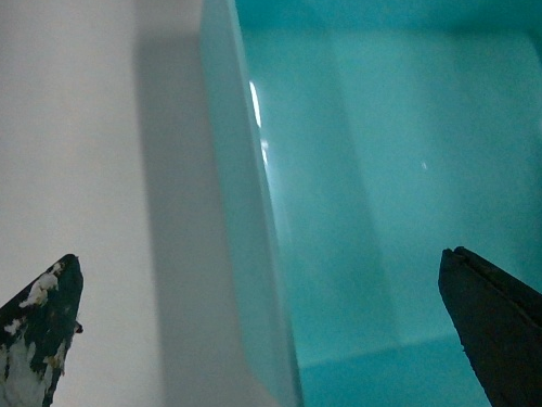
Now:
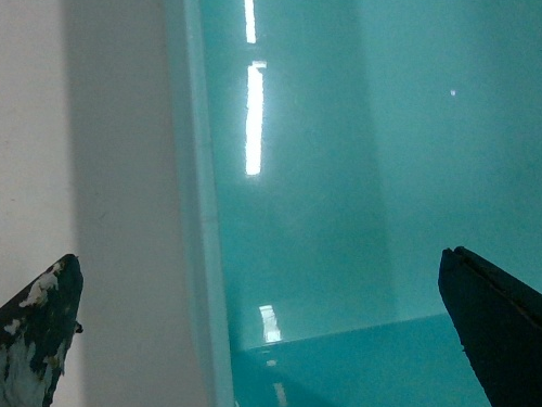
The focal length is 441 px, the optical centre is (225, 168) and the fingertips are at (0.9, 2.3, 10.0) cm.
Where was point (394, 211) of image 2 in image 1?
[388, 255]
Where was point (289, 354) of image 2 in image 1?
[316, 374]
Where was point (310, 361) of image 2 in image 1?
[332, 379]
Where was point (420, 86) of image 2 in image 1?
[397, 161]
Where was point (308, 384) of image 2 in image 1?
[332, 396]
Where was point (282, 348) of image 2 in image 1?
[312, 369]
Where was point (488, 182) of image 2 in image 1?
[457, 231]
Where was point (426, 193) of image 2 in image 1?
[411, 241]
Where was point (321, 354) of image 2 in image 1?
[342, 373]
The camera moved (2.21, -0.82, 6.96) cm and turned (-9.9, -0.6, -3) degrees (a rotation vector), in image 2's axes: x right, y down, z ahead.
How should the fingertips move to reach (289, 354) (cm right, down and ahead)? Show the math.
In image 1: (316, 374)
Lens distortion: small
Corrected for the turn = (316, 374) rotated by (9.9, 0.6, 3) degrees = (307, 292)
Shift in y = 292 − 354 = -62 px
Pixels from centre = 292 − 168 = 124 px
Depth = (focal length × move down − pixels from centre × move ahead) / shift = (441 × (-0.82) − 124 × 6.96) / (-62) = (-361.62 − 863.04) / (-62) = -1224.66 / (-62) = 19.8 cm
Right of the camera = (x − centre x) × depth / focal length = (289 − 225) × 19.8 / 441 = 2.9 cm
Down from the camera = (y − centre y) × depth / focal length = (354 − 168) × 19.8 / 441 = 8.4 cm
Offset = (right, down, depth) − fingertips = (2.9, 8.4, 19.8) − (0.9, 2.3, 10.0) = (2.0, 6.1, 9.8) cm
Is that point where the fingertips would close? no
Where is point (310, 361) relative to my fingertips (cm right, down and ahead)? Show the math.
In image 1: (332, 379)
Lens distortion: small
Corrected for the turn = (332, 379) rotated by (9.9, 0.6, 3) degrees = (321, 297)
Shift in y = 297 − 361 = -64 px
Pixels from centre = 297 − 168 = 129 px
Depth = (focal length × move down − pixels from centre × move ahead) / shift = (441 × (-0.82) − 129 × 6.96) / (-64) = (-361.62 − 897.84) / (-64) = -1259.46 / (-64) = 19.7 cm
Right of the camera = (x − centre x) × depth / focal length = (310 − 225) × 19.7 / 441 = 3.8 cm
Down from the camera = (y − centre y) × depth / focal length = (361 − 168) × 19.7 / 441 = 8.6 cm
Offset = (right, down, depth) − fingertips = (3.8, 8.6, 19.7) − (0.9, 2.3, 10.0) = (2.9, 6.3, 9.7) cm
Is that point where the fingertips would close? no
